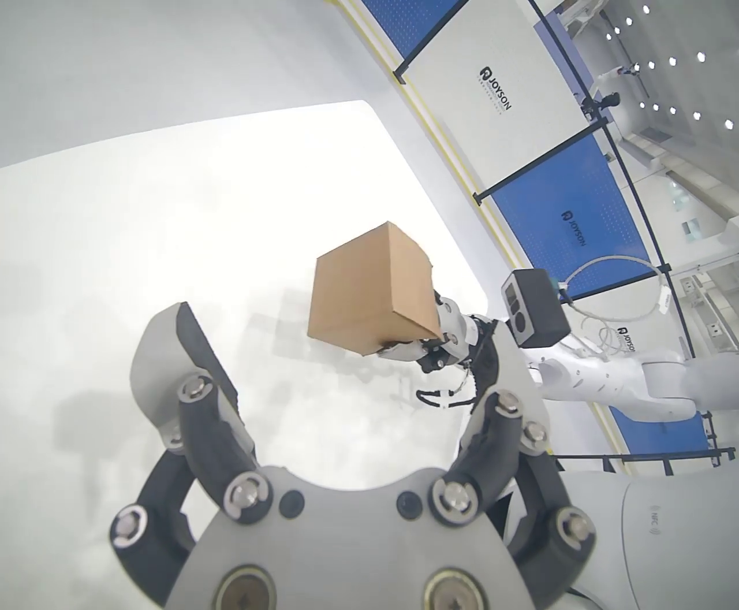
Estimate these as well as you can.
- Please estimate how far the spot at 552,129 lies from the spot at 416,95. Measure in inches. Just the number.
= 50.8
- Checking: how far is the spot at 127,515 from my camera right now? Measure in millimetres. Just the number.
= 62
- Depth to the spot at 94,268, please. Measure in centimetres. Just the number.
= 20.9
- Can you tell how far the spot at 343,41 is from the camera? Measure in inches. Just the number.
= 84.3
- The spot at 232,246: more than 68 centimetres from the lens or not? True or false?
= False
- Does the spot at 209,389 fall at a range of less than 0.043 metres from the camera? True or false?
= False
